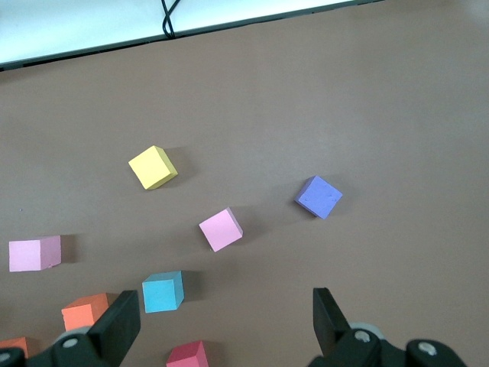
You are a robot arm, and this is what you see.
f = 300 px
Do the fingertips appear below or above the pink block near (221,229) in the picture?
below
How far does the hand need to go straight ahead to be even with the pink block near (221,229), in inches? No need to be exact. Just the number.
15
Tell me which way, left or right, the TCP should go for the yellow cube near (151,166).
left
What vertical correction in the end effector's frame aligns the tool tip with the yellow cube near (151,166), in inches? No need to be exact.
up by 2
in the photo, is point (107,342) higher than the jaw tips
no
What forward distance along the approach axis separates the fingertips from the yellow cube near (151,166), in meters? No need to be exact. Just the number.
0.40
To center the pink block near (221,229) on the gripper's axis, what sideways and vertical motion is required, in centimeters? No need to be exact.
left by 3 / down by 7
